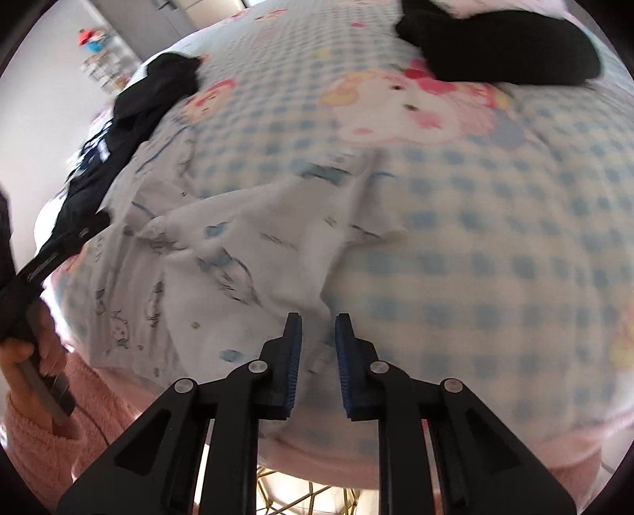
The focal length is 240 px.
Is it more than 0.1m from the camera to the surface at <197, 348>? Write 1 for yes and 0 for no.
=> 1
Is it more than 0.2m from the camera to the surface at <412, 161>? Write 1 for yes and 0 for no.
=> 0
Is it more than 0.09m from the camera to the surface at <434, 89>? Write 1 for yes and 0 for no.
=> 1
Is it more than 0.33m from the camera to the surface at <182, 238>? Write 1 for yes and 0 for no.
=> 0
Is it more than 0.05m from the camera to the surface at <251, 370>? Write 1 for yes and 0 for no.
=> 1
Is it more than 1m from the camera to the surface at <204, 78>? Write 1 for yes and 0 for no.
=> 0
